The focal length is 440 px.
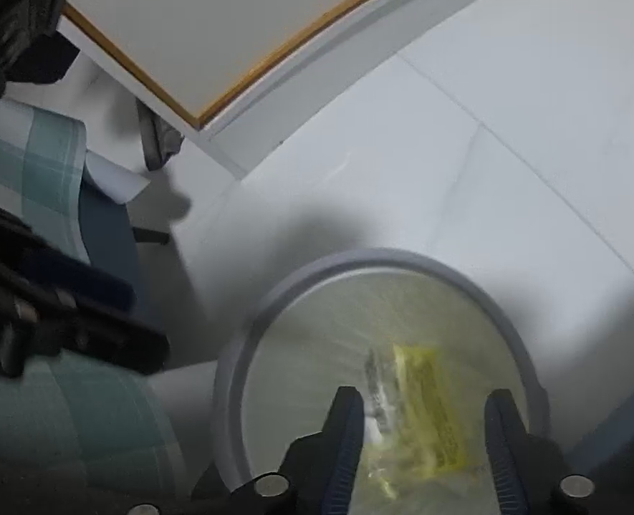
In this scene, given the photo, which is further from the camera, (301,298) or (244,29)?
(244,29)

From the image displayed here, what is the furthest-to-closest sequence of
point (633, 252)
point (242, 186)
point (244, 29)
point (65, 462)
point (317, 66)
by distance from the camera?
point (242, 186) → point (317, 66) → point (244, 29) → point (633, 252) → point (65, 462)

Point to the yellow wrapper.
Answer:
(429,413)

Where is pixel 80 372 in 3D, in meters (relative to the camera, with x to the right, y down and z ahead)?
(-0.188, 0.082, 0.300)

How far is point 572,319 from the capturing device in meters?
0.424

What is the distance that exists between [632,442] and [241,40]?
0.561 meters

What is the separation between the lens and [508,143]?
515 millimetres

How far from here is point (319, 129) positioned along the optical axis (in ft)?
2.136

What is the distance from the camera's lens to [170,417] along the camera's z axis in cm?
36.1

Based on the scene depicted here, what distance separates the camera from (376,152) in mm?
595

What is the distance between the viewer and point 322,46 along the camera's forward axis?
1.850 feet

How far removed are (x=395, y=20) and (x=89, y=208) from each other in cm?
49.5

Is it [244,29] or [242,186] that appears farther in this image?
[242,186]

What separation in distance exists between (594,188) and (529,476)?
492 mm

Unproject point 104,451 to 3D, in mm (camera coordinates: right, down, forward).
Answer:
(-164, 134, 277)

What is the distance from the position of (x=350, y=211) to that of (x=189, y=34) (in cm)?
31.2

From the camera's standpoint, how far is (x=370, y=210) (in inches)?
22.49

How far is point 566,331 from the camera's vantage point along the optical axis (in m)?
0.423
